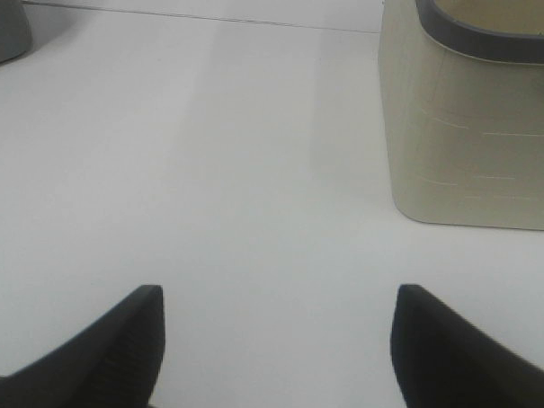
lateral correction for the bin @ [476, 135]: Right: 16cm
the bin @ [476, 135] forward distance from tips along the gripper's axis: 24cm
